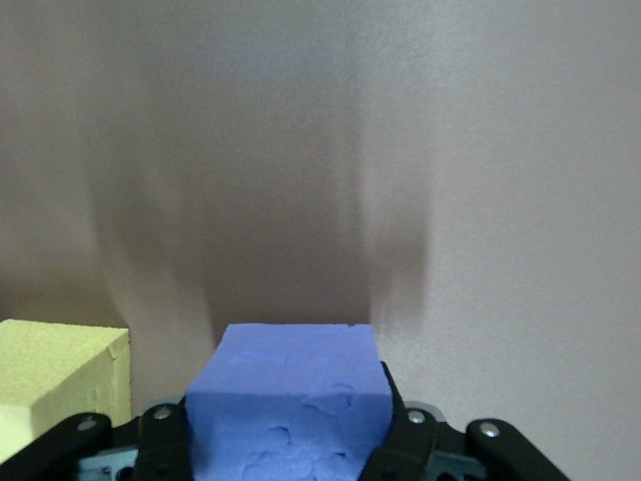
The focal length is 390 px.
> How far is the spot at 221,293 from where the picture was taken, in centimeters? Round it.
Maybe 17 centimeters.
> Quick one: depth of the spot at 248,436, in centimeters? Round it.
The camera is 12 centimeters from the spot at 248,436.
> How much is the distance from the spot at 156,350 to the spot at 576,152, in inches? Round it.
Estimated: 8 inches.
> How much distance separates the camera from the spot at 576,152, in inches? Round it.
Roughly 6 inches.
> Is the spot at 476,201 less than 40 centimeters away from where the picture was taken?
Yes
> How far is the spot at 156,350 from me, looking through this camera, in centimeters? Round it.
Close to 18 centimeters.
